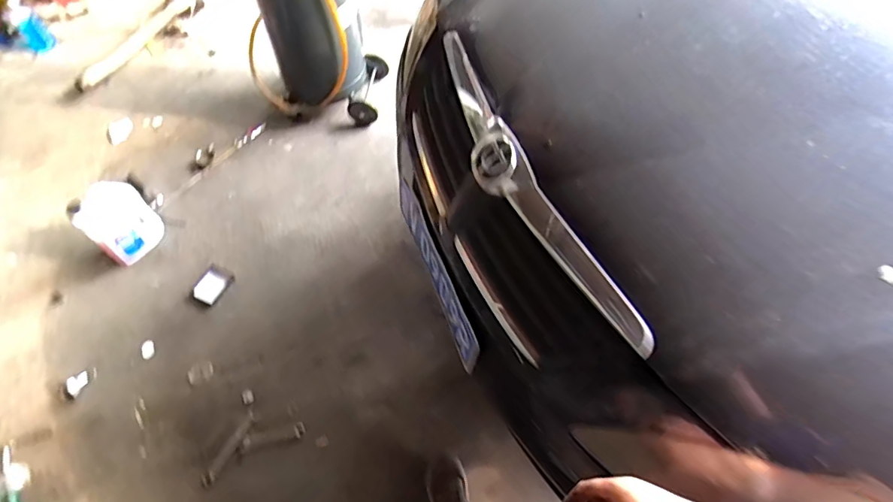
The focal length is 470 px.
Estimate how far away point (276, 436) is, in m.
1.282
